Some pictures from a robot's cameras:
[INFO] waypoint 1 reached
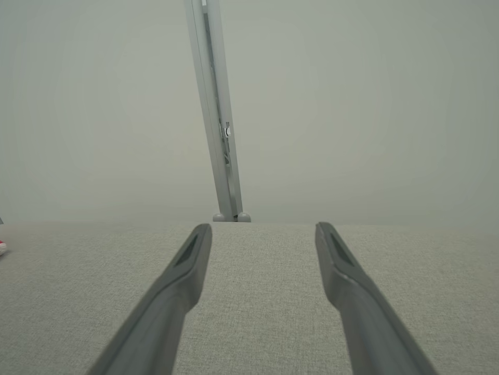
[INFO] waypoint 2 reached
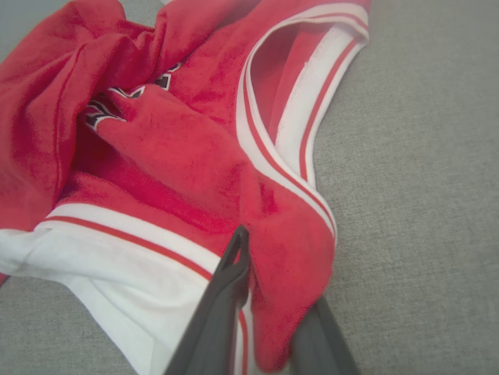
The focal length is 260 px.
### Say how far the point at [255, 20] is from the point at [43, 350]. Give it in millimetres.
227 mm

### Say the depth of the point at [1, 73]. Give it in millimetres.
139 mm

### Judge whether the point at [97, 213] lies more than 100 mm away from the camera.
Yes

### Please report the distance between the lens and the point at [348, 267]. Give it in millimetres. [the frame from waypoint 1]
79 mm

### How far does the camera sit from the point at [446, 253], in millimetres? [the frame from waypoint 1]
322 mm

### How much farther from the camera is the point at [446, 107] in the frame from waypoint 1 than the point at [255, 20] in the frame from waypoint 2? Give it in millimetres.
346 mm

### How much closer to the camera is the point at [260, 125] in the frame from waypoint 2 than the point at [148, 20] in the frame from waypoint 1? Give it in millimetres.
452 mm

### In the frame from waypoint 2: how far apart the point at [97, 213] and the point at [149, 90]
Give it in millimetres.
72 mm

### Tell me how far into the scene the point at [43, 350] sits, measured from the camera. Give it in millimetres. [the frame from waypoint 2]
129 mm

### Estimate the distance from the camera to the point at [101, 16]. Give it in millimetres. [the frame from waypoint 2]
164 mm

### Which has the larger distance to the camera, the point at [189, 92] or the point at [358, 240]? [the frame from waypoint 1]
The point at [189, 92]

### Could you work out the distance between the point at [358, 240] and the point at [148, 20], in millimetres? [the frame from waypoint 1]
642 mm

